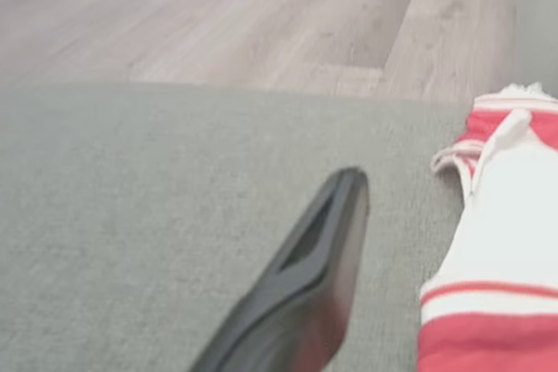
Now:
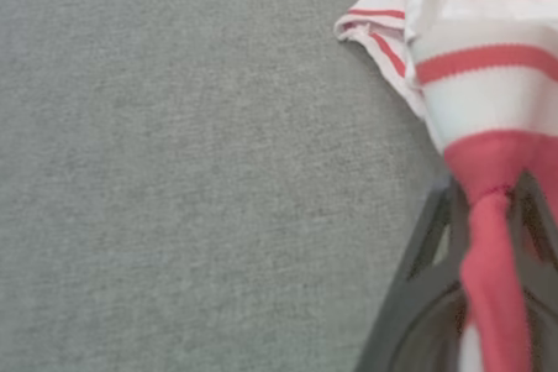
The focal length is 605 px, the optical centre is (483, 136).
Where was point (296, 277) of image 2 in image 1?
out of view
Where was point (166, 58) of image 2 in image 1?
out of view
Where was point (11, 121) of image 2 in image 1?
out of view
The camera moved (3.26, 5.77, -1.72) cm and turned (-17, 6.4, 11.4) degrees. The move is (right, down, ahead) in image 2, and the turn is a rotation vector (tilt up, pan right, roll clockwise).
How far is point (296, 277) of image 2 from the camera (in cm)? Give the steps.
Same point in image 1: out of view, so can't triangulate
Depth by eye: about 14.4 cm
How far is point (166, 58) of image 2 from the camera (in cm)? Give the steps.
Same point in image 1: out of view, so can't triangulate
Depth by eye: about 19.5 cm
